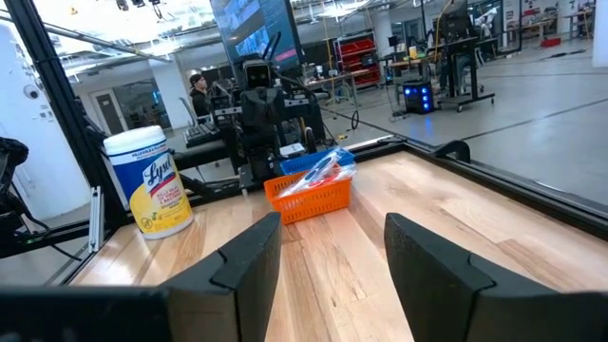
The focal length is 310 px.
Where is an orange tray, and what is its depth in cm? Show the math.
Pixel: (313, 202)
Edge pixels: (271, 204), (351, 181)
Apparent size = √((351 − 271)² + (204 − 181)²) = 83 px
Real size ≈ 13.9 cm
Distance = focal length × real size / apparent size = 310 × 13.9 / 83 = 51.9 cm
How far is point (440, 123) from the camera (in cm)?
397.3
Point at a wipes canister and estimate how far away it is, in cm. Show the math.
Pixel: (138, 153)
Edge pixels: (130, 130), (168, 235)
Apparent size = √((168 − 130)² + (235 − 130)²) = 112 px
Real size ≈ 21.1 cm
Distance = focal length × real size / apparent size = 310 × 21.1 / 112 = 58.4 cm
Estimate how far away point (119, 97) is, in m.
4.640
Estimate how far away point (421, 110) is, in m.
4.789
